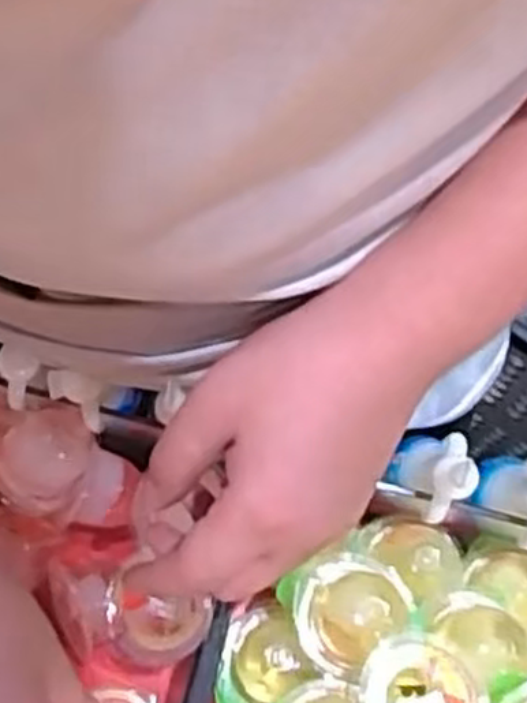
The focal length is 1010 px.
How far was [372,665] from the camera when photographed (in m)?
0.463

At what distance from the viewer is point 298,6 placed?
24.0 centimetres

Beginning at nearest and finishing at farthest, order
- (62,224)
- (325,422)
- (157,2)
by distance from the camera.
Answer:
(157,2) < (62,224) < (325,422)

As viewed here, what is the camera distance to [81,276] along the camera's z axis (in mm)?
351

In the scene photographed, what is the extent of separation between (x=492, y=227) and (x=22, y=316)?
0.189 m

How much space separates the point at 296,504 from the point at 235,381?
0.050m

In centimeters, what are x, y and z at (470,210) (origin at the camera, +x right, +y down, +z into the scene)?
(7.3, -5.1, 37.2)

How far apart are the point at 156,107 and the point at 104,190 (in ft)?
0.130

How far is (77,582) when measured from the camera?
21.15 inches

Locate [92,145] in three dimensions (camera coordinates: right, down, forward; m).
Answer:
(-0.049, -0.059, 0.287)

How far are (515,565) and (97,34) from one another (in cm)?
38.6

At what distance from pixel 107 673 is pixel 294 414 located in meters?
0.263

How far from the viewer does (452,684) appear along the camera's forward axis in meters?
0.468

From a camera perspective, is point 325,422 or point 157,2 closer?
point 157,2

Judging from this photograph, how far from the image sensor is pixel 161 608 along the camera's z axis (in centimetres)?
52.2

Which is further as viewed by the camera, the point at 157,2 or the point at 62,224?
the point at 62,224

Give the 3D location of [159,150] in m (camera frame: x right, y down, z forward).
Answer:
(-0.030, -0.057, 0.285)

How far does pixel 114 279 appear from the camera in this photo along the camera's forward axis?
0.351 m

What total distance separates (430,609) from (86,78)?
338mm

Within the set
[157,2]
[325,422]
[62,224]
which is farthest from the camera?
[325,422]

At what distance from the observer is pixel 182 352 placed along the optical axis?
42.6 centimetres

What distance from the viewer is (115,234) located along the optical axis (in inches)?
12.61
